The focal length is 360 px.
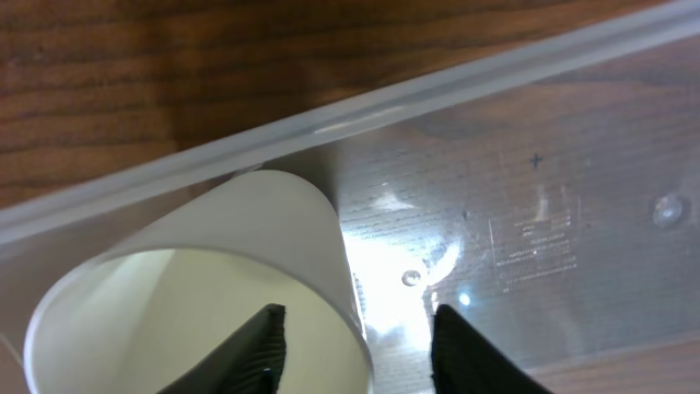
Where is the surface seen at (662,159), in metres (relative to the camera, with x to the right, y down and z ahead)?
(0.130, -0.018, 0.152)

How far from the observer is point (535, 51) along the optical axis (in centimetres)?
13.6

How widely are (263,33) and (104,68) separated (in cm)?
6.3

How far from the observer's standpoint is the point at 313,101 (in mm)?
141

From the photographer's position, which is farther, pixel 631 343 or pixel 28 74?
pixel 631 343

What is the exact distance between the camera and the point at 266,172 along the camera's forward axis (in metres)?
0.14

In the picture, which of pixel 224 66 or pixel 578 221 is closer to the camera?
pixel 224 66

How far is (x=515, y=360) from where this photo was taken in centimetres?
18.9

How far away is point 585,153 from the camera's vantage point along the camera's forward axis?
0.15 metres

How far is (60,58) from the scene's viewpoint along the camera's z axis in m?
0.13

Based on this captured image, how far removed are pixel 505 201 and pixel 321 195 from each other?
0.08 metres

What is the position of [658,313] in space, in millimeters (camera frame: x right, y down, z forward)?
(153, 58, 181)

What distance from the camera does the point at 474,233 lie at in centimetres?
16.2

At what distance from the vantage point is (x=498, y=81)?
0.14m

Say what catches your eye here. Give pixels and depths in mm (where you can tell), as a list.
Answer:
- white cup [219, 252]
- container [525, 219]: 160 mm

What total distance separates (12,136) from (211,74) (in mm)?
88

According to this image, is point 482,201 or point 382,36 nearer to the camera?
point 382,36

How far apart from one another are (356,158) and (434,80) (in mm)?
43
